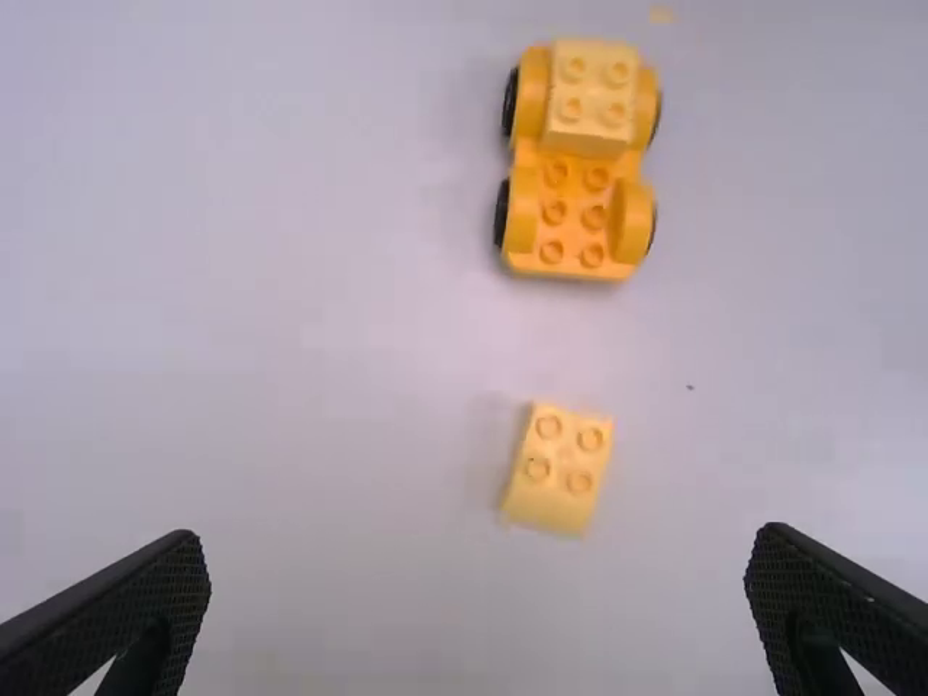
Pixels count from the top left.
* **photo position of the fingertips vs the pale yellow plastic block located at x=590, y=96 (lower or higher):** lower
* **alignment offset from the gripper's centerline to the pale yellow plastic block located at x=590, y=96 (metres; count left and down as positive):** [-0.041, -0.066]
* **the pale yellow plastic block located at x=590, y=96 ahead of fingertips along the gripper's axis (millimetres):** 157
